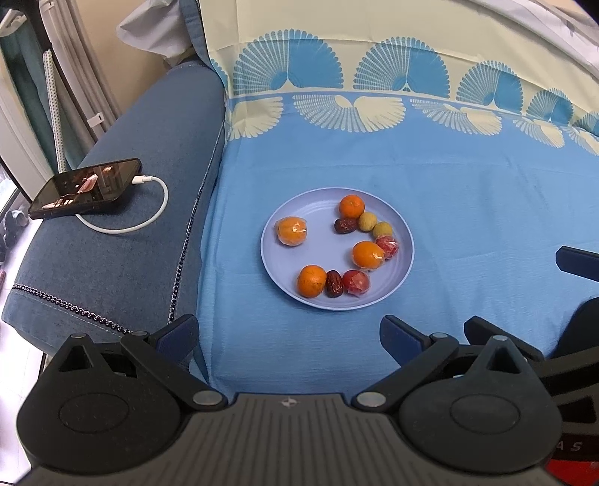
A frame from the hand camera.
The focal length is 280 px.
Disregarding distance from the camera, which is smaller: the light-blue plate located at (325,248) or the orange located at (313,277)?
the orange
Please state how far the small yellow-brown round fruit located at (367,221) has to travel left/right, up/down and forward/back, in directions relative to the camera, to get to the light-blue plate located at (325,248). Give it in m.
left: 0.059 m / down: 0.037 m / back: 0.003 m
